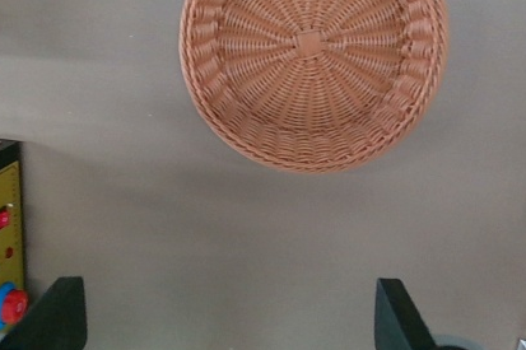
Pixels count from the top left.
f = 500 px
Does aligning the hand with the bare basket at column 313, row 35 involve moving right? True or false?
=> True
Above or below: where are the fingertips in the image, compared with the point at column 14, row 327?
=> Above
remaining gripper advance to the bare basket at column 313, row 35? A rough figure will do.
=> Around 44 centimeters
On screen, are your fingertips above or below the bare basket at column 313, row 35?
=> Below
